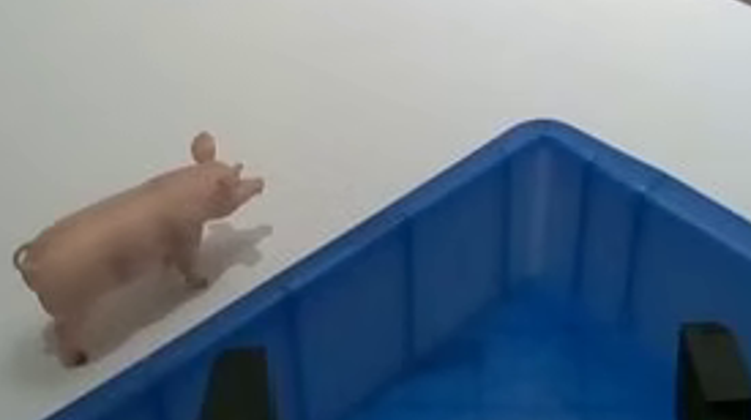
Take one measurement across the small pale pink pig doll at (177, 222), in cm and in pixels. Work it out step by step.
Real size ≈ 8.7 cm
Edges: (45, 307), (250, 177)
Apparent size = sqrt((250 - 45)^2 + (307 - 177)^2) = 243 px
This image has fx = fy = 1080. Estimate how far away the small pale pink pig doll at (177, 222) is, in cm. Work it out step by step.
Depth = focal length * real size / apparent size = 1080 * 8.7 / 243 = 38.7 cm
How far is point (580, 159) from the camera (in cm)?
36.2
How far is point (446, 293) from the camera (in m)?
0.370
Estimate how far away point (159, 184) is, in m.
0.386
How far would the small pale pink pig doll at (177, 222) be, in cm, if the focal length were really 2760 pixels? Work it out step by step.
Depth = focal length * real size / apparent size = 2760 * 8.7 / 243 = 98.8 cm
